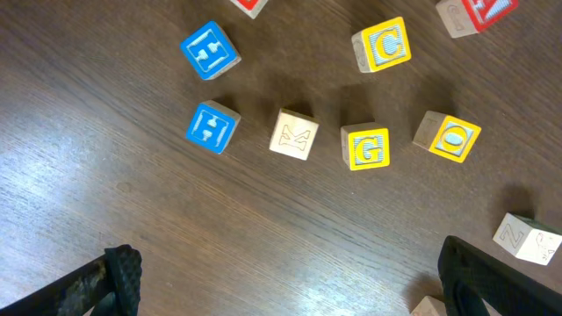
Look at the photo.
**Question:** Is the cube at (445,134) less or more of a hazard to an arm working on the left side of the view than to one on the right?
**Answer:** Less

**Question:** The arm sets a ruler down so it separates the plain wooden block at (295,130) from the cube at (445,134). Which side of the ruler is the plain wooden block at (295,130) on in the image, right or left?
**Answer:** Left

